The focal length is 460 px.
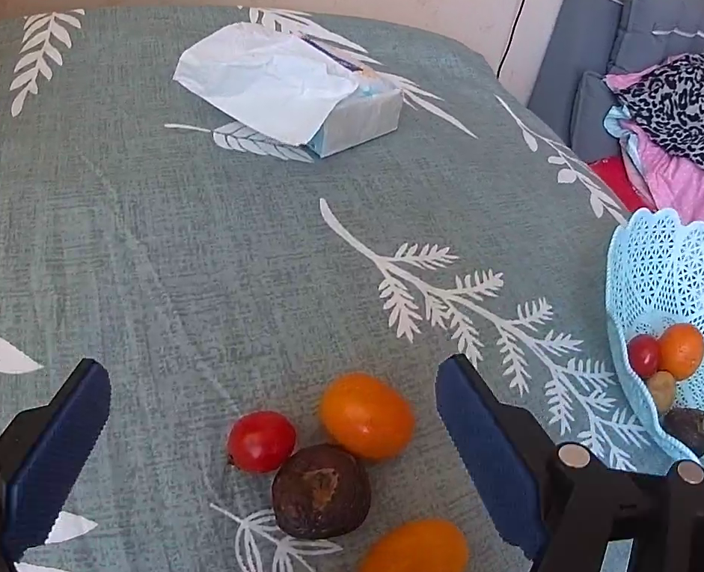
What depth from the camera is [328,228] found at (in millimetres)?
281

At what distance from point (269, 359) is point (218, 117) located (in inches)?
8.29

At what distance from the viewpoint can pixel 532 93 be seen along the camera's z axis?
146.3 centimetres

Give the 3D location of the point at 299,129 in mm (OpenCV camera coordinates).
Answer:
(-32, -100, 285)

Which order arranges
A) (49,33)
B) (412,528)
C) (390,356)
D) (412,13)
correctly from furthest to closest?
(412,13) > (49,33) > (390,356) > (412,528)

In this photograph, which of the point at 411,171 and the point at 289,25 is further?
the point at 289,25

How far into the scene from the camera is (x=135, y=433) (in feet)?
0.578

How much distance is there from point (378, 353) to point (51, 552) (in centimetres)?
18.1

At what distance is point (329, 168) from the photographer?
31.8cm

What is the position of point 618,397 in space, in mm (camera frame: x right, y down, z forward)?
(177, 76, 261)

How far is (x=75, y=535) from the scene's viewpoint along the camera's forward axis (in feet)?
0.458

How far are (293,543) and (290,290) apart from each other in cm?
13.2

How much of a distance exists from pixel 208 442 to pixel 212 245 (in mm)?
114

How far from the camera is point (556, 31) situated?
1.281 m

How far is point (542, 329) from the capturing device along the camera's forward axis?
280 mm

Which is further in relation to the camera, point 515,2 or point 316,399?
point 515,2

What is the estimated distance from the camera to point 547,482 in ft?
0.246

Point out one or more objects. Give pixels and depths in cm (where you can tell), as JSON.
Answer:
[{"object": "leaf-print tablecloth", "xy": [128, 264], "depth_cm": 22.7}, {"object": "basket", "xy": [675, 236]}, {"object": "tissue box", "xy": [292, 93], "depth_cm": 28.9}, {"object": "dark brown fruit", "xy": [320, 490], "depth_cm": 16.6}, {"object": "red tomato", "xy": [260, 441], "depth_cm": 17.1}]
